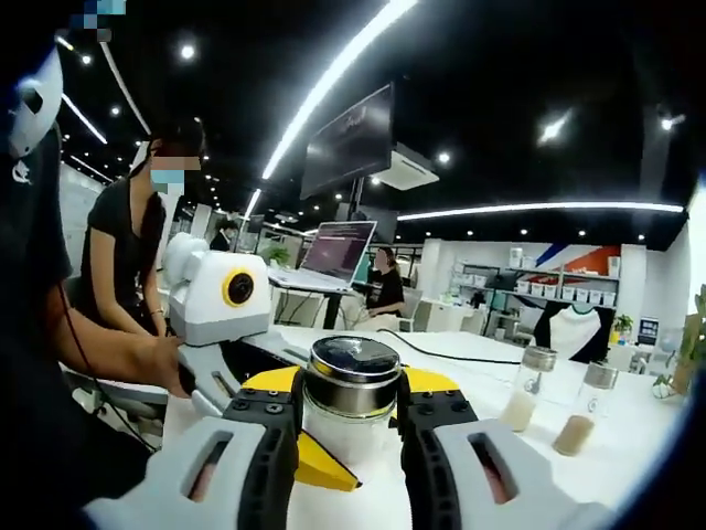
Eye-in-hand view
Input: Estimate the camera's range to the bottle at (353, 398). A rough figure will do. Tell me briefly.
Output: The bottle at (353, 398) appears at a camera distance of 0.1 m.
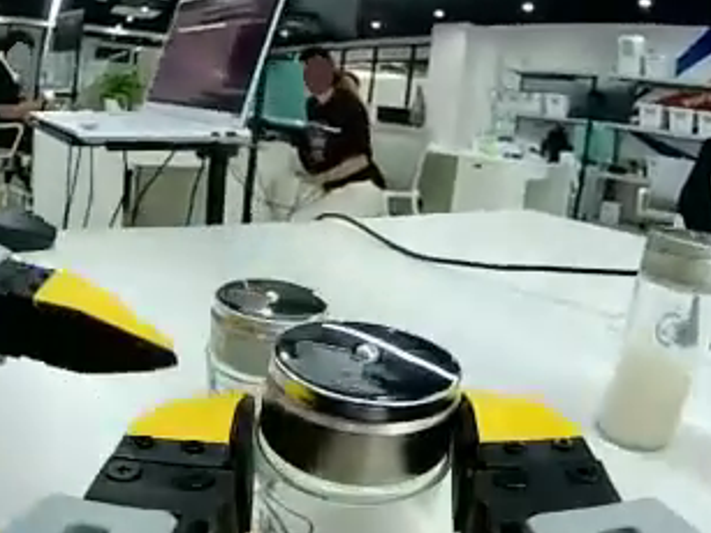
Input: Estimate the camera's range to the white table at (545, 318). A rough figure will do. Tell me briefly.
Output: The white table at (545, 318) appears at a camera distance of 0.4 m.
